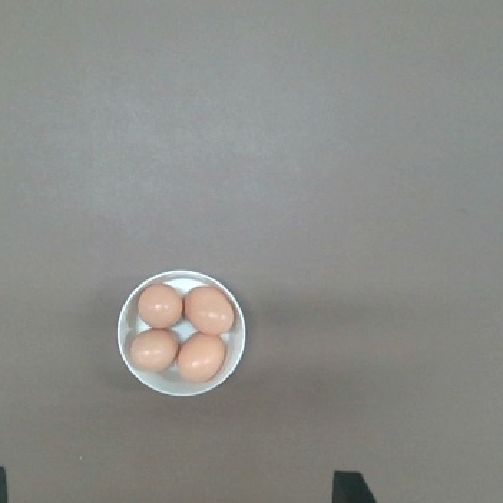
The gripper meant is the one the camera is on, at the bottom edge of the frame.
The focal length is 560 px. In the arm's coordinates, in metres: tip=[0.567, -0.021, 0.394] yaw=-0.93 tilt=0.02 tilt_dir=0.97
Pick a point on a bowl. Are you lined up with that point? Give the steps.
Bowl: at (168, 381)
Where the gripper would land: (198, 311)
Offset right in the image ≈ -0.030 m
Offset up in the image ≈ -0.069 m
Image right, in the arm's axes = (cos(yaw), sin(yaw)) = (cos(-0.93), sin(-0.93)) = (0.598, -0.802)
Image up, in the arm's axes = (-sin(yaw), cos(yaw)) = (0.802, 0.598)
Move = offset right * image right + offset up * image up = -0.030 * (0.598, -0.802) + (-0.069) * (0.802, 0.598) = (-0.073, -0.017) m
Goal = tip + move = (0.567, -0.021) + (-0.073, -0.017) = (0.494, -0.038) m
Distance to move = sqrt((-0.073)^2 + (-0.017)^2) = 0.075 m
Lined up (within 0.02 m)? 0.075 >= 0.02, so no
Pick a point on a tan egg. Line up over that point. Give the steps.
Tan egg: at (202, 353)
Where the gripper would land: (198, 311)
Offset right in the image ≈ 0.004 m
Offset up in the image ≈ -0.040 m
Image right, in the arm's axes = (cos(yaw), sin(yaw)) = (cos(-0.93), sin(-0.93)) = (0.598, -0.802)
Image up, in the arm's axes = (-sin(yaw), cos(yaw)) = (0.802, 0.598)
Move = offset right * image right + offset up * image up = 0.004 * (0.598, -0.802) + (-0.040) * (0.802, 0.598) = (-0.030, -0.027) m
Goal = tip + move = (0.567, -0.021) + (-0.030, -0.027) = (0.537, -0.048) m
Distance to move = sqrt((-0.030)^2 + (-0.027)^2) = 0.040 m
Lined up to begin with (within 0.02 m)? 0.040 >= 0.02, so no
